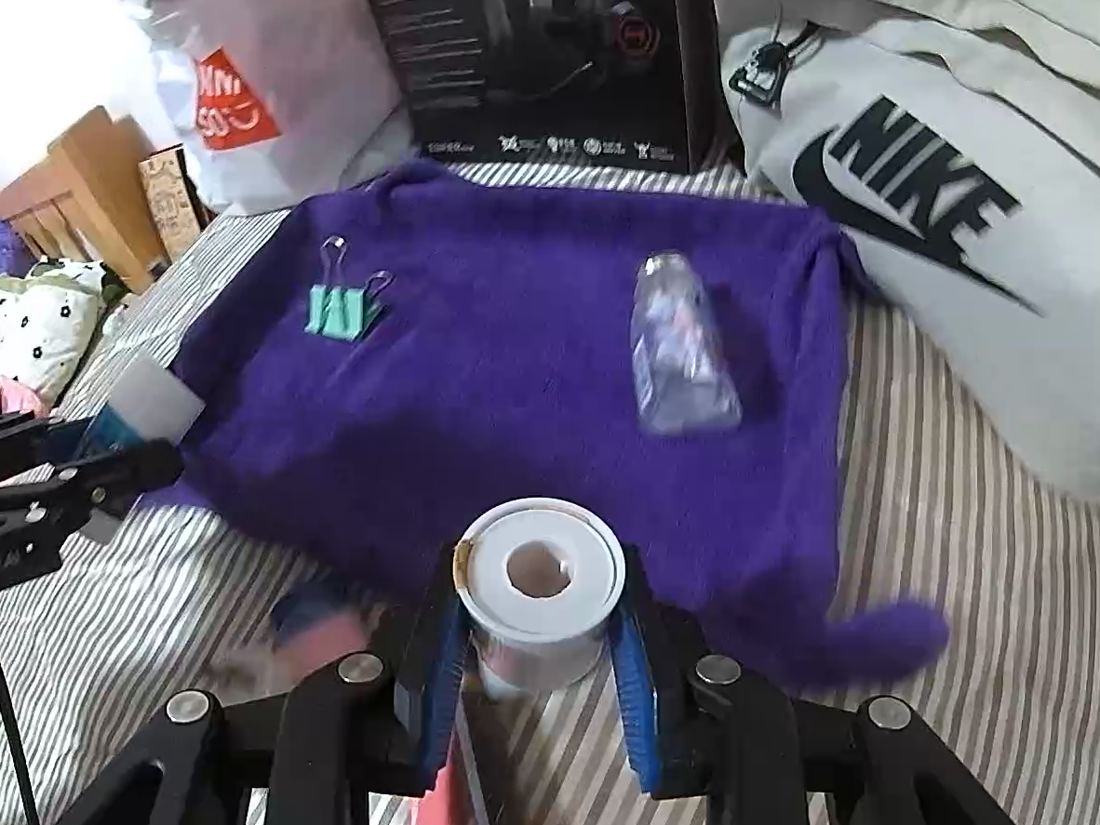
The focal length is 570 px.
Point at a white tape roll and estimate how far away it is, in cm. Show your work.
Location: (540, 569)
Edges: (470, 614), (625, 568)
Size in pixels = sqrt((625 - 470)^2 + (614 - 568)^2) = 162 px
Actual size ≈ 2.8 cm
Depth = focal length * actual size / size in pixels = 570 * 2.8 / 162 = 9.9 cm
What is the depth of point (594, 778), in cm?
15.8
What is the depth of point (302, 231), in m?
0.35
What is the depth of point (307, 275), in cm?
34.5
